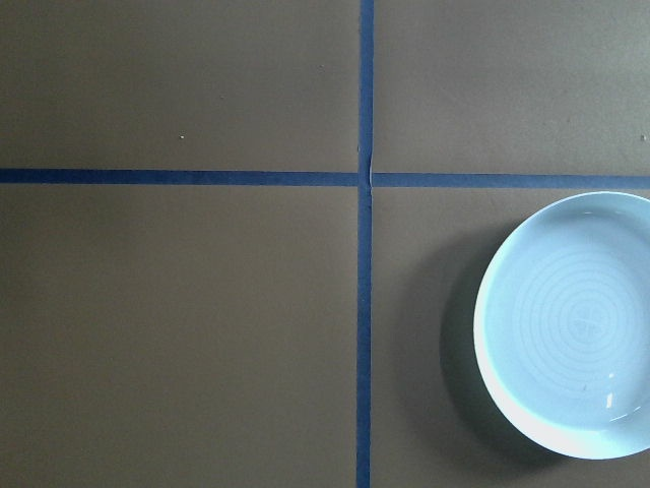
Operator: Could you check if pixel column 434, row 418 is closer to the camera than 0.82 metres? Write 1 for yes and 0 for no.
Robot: 1
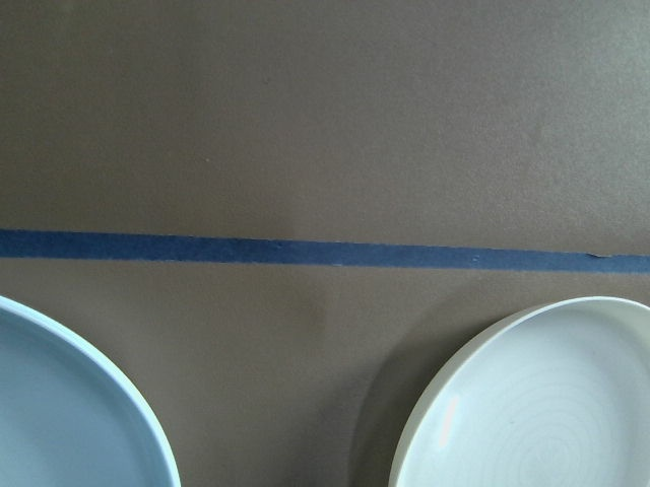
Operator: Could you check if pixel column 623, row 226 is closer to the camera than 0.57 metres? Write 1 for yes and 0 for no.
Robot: 1
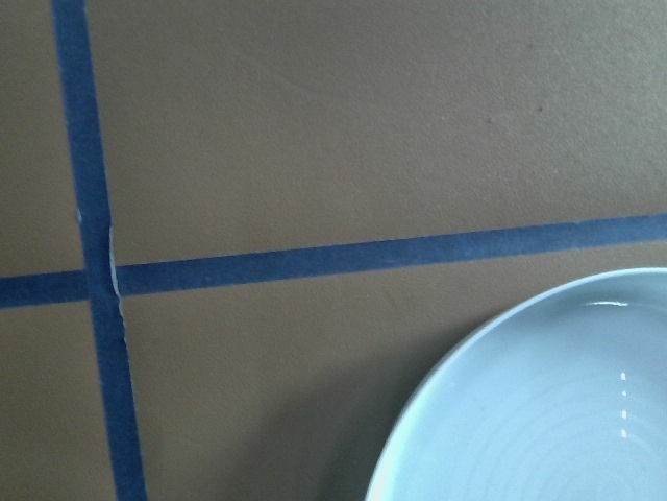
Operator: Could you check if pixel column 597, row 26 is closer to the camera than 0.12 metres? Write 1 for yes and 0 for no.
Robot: 0
